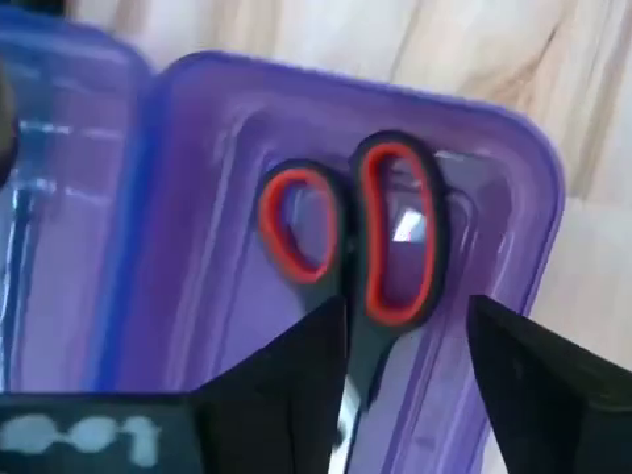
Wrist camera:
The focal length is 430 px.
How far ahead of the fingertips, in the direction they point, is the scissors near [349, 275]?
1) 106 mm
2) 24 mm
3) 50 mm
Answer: 3
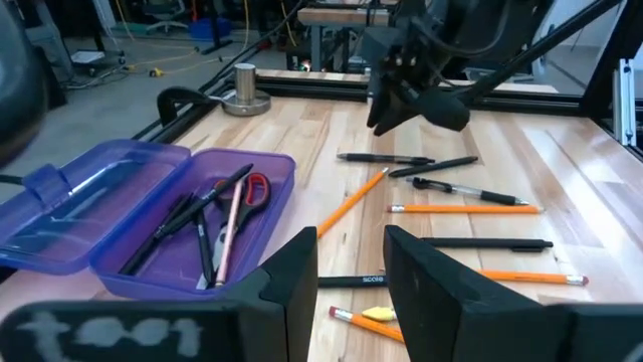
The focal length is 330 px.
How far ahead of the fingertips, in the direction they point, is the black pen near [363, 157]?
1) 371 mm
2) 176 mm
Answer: 1
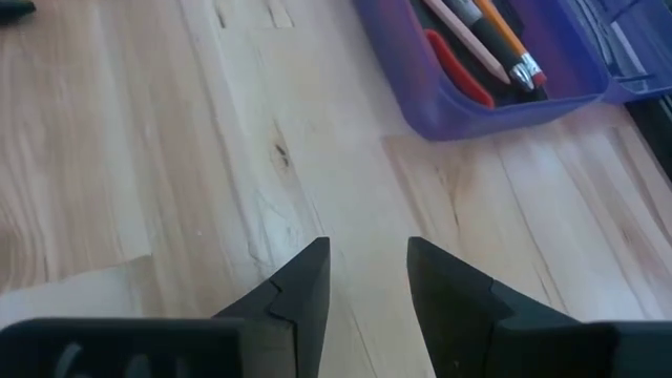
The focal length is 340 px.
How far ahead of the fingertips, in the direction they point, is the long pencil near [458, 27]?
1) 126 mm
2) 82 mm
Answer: 1
